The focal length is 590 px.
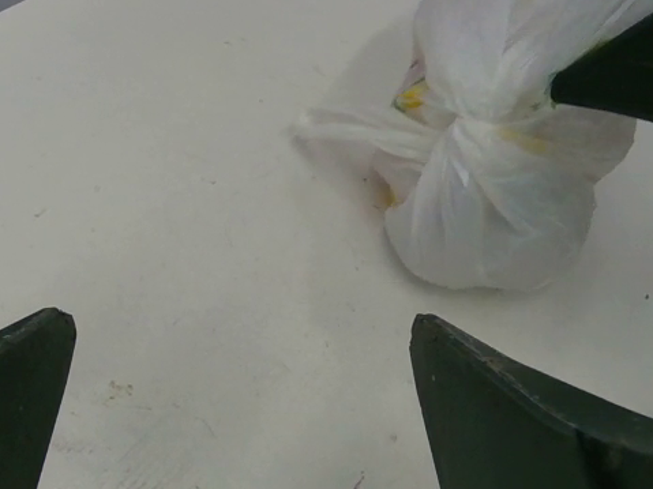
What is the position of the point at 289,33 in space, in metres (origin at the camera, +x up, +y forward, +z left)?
(0.214, 0.600, 0.039)

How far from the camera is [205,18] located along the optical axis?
58.3 cm

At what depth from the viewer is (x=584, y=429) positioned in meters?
0.079

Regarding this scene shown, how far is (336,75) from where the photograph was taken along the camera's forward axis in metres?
0.583

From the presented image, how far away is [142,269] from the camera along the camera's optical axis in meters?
0.423

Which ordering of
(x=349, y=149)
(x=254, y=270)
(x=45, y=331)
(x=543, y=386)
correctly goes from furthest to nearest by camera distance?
1. (x=349, y=149)
2. (x=254, y=270)
3. (x=45, y=331)
4. (x=543, y=386)

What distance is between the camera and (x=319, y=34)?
611 mm

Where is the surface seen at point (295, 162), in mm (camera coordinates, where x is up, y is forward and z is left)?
(70, 511, 28)

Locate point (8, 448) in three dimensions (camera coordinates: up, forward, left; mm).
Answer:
(-40, 106, 61)

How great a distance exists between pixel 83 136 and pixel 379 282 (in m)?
0.270

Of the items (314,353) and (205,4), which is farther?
(205,4)

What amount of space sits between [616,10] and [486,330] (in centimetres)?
26.0

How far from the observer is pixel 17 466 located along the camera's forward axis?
0.110m

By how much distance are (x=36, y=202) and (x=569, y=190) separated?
1.220 ft

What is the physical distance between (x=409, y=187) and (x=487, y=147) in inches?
3.38

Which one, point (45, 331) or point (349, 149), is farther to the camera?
point (349, 149)

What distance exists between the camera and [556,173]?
37.0cm

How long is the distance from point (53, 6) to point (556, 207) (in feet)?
1.577

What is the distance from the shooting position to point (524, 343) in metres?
0.470

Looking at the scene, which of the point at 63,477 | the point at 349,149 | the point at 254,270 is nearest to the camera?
the point at 63,477

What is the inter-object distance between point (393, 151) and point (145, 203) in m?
0.195

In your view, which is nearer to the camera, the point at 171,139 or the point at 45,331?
the point at 45,331

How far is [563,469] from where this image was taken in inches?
3.04
